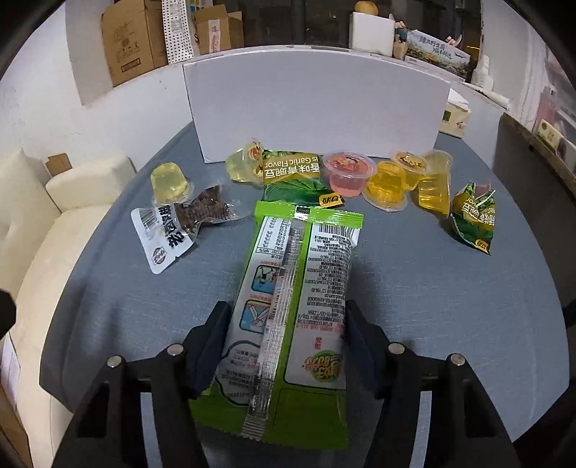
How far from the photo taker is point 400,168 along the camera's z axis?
17.2 cm

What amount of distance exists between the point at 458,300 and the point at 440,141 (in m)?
0.324

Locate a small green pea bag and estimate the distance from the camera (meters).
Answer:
[472, 217], 0.136 meters

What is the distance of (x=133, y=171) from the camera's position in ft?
2.073

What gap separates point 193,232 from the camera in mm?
155

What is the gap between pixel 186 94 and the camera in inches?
17.33

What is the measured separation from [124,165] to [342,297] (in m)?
0.807

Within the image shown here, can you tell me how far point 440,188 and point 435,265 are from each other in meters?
0.073

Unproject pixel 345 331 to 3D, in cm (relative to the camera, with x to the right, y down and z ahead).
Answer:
(3.1, 4.1, 10.3)

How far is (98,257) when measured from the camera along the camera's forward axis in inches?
6.05

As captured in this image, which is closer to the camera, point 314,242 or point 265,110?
point 314,242

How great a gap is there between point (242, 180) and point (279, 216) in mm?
74

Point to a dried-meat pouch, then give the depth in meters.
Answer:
(179, 224), 0.153 meters

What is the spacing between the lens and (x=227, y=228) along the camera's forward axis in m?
0.169

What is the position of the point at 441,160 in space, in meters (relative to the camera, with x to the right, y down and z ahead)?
(0.169, -0.096, 0.180)

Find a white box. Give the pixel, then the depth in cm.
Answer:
(316, 111), 18.8 cm

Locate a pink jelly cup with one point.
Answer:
[346, 172]

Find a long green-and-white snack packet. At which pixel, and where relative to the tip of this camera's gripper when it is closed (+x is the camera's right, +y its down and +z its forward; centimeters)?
[292,298], offset (0.3, -1.1, -1.8)

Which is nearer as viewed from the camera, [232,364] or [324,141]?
[232,364]

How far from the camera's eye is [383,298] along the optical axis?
0.130 metres

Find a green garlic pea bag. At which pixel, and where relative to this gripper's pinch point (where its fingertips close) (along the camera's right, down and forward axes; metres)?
(292, 177), offset (0.006, -0.095, 0.043)

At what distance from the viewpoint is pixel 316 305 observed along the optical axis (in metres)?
0.109

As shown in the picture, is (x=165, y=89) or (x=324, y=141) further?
(x=165, y=89)
